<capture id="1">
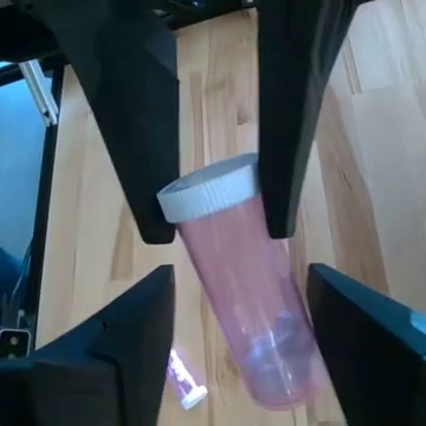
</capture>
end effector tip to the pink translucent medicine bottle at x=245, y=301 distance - 8 millimeters
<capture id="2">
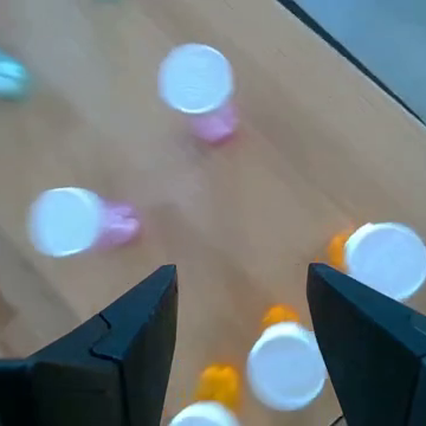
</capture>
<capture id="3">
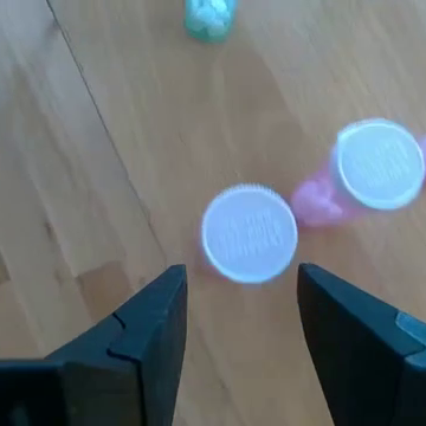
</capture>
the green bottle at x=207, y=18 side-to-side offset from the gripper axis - left: 13 millimeters
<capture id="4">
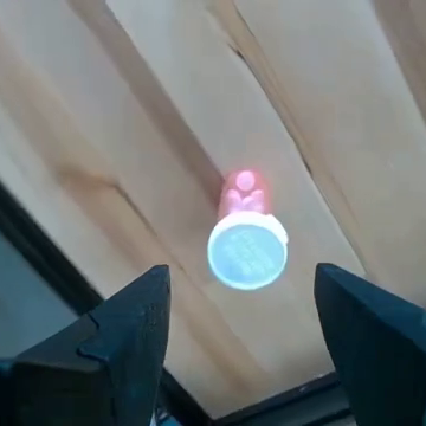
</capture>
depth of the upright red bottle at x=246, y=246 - 131 millimeters
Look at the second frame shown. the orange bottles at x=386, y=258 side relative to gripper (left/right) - right
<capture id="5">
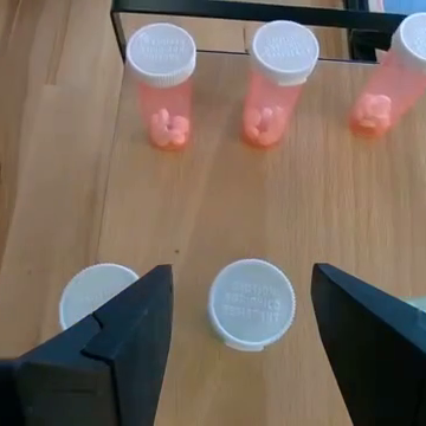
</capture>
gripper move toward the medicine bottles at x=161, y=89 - left: 31 millimeters, up: 48 millimeters, forward: 64 millimeters
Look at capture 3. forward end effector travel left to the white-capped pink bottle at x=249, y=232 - 7 millimeters
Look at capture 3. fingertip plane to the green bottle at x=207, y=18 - 96 millimeters
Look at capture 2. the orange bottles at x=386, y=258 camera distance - 128 millimeters
